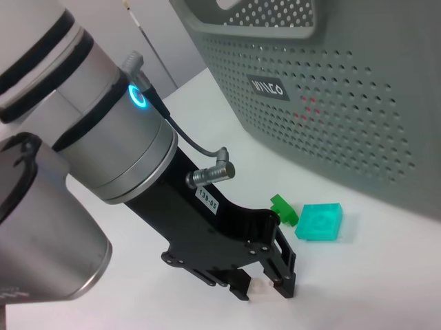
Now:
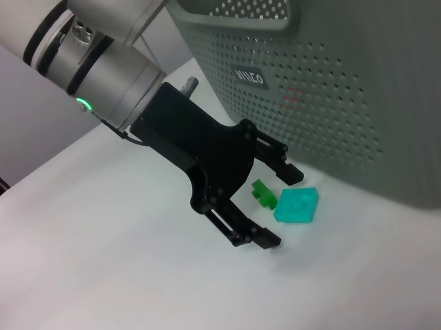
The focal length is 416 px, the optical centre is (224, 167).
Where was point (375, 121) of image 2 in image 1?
[408, 134]
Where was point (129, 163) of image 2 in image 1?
hidden
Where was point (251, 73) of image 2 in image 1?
[270, 84]
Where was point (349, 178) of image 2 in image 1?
[375, 193]
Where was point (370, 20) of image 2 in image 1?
[406, 26]
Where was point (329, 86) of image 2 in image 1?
[357, 96]
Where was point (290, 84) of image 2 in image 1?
[313, 94]
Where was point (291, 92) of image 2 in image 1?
[313, 103]
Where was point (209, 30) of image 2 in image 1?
[225, 40]
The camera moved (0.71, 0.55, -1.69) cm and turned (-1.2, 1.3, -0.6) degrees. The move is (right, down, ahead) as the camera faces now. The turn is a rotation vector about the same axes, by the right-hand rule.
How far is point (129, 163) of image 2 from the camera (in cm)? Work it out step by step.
Match in image 1: hidden, so can't triangulate
Estimated depth ≈ 58.4 cm
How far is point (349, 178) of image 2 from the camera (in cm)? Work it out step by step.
Match in image 1: (375, 193)
Lens distortion: small
Without the rotation = (375, 193) rotated by (1.2, -1.3, 0.6) degrees = (364, 186)
Parallax in x = 364 - 349 = 15 px
Pixels from centre = 364 - 224 = 140 px
Depth = (focal length * move right - pixels from centre * move ahead) / parallax = (416 * 0.71 - 140 * (-1.69)) / 15 = (295.36 - (-236.6)) / 15 = 531.96 / 15 = 35.5 cm
